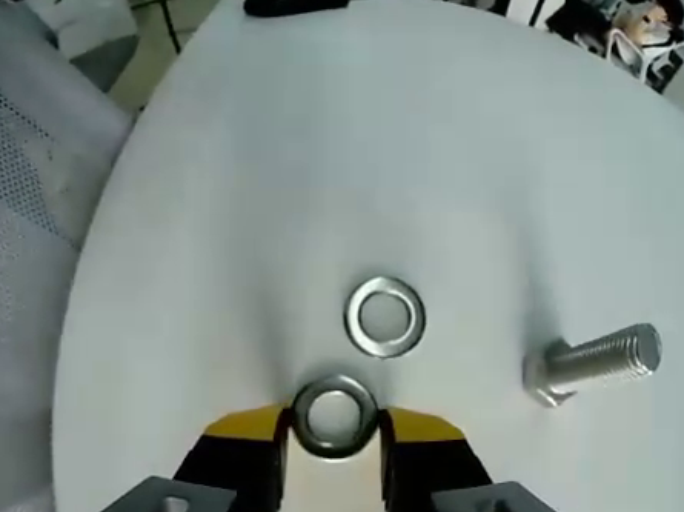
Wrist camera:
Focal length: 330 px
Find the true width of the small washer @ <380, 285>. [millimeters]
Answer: 35 millimeters
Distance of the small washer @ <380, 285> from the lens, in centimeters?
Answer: 14.3 centimeters
